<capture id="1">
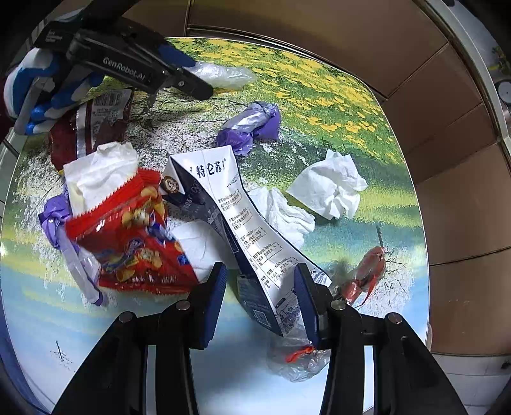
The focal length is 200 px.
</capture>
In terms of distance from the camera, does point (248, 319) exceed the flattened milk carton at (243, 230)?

yes

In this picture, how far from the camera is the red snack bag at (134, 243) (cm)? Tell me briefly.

Somewhere near 8.9cm.

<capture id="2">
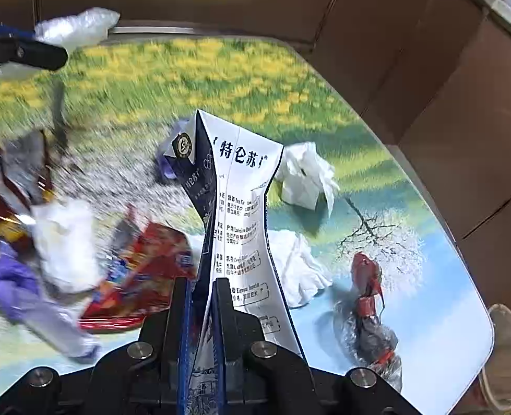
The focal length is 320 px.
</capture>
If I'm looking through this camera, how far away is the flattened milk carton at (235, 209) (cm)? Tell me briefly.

13.2cm from the camera.

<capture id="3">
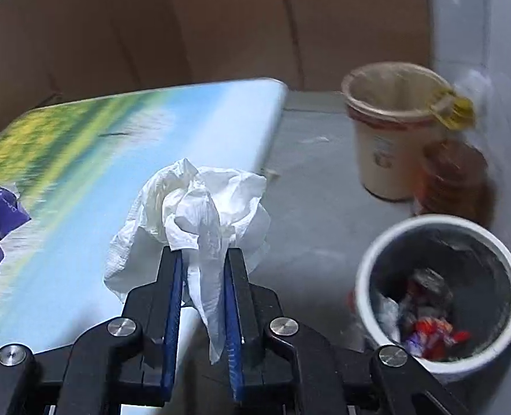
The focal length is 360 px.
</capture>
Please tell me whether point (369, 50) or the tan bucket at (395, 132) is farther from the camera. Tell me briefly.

Point (369, 50), I'd say.

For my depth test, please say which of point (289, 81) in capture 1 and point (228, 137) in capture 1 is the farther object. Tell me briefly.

point (289, 81) in capture 1

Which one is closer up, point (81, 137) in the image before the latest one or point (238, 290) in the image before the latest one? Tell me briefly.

It's point (238, 290) in the image before the latest one.

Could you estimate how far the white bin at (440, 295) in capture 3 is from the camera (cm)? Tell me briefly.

Close to 53.7cm.

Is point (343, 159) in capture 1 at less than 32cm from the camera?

yes

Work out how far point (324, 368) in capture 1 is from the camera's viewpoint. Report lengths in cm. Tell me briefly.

Roughly 14.0cm from the viewpoint.

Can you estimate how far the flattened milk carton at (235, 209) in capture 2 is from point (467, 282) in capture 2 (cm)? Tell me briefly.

That's roughly 35.3cm.

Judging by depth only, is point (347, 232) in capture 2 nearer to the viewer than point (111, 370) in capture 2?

no

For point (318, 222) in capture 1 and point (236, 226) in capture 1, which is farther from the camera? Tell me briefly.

That's point (318, 222) in capture 1.

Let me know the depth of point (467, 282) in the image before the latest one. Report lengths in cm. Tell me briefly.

About 33.1cm.

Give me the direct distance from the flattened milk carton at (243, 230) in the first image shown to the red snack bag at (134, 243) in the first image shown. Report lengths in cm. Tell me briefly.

I'd say 6.2cm.

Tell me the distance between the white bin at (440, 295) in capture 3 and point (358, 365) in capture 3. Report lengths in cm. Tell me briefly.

I get 56.1cm.

